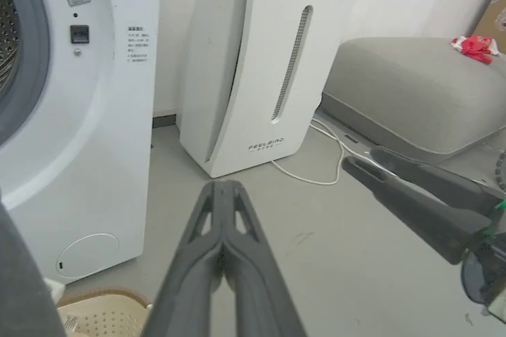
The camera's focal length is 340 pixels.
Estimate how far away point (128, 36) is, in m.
0.423
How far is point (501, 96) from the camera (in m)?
1.445
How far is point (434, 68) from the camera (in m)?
1.316
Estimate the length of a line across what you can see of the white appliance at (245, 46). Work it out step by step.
Actual size ~ 40.0 cm
Endpoints: (189, 38), (332, 60)
Size in the image = sqrt((332 - 189)**2 + (60 - 38)**2) = 145 px
